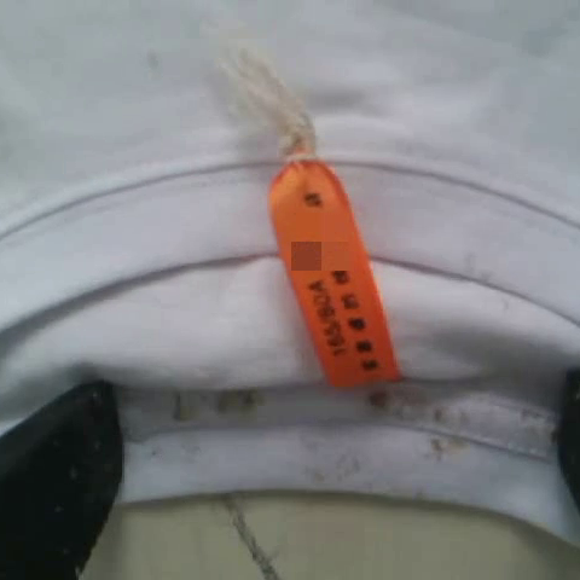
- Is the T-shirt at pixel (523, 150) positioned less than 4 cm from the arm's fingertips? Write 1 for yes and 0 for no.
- 0
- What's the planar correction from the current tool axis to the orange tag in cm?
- 0.3 cm left and 3.9 cm up
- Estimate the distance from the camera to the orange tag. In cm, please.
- 10.0 cm
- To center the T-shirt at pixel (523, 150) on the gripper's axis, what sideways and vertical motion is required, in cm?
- 3.5 cm right and 5.2 cm up
